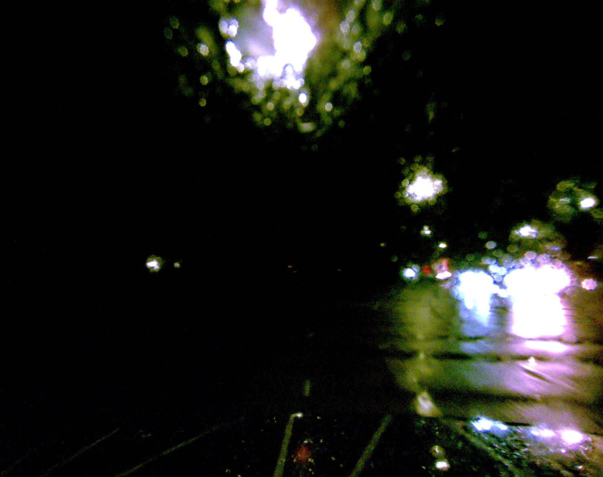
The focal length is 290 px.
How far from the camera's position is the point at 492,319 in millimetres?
8817

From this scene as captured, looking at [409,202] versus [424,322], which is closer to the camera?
[424,322]

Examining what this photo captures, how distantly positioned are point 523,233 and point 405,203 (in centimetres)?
5115

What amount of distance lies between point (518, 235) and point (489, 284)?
5383 centimetres

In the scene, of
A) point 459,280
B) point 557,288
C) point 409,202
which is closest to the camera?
point 557,288

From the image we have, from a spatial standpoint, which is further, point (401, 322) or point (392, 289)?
point (392, 289)

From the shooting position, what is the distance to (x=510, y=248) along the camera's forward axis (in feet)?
223

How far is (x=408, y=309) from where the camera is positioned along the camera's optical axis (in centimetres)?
1100

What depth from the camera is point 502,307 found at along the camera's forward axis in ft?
36.5

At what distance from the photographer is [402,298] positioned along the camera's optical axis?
598 inches

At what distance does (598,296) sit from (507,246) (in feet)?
210

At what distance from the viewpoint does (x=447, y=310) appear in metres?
10.4

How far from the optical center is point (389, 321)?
28.5ft

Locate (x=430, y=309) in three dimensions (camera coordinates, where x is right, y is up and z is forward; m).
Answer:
(5.80, -2.81, 11.03)

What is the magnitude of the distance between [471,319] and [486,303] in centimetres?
503

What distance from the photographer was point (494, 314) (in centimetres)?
961

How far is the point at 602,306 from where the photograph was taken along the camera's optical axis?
11.0 metres

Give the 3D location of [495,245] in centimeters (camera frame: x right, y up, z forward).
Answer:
(3201, -116, 4307)

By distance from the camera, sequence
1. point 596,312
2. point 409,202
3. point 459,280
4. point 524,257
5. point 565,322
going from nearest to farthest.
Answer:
point 565,322
point 596,312
point 409,202
point 459,280
point 524,257

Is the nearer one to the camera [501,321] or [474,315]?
[501,321]

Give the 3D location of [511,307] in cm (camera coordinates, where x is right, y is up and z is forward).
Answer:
(926, -279, 1127)

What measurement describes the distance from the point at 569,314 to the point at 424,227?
2706cm

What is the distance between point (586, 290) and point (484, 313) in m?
16.1
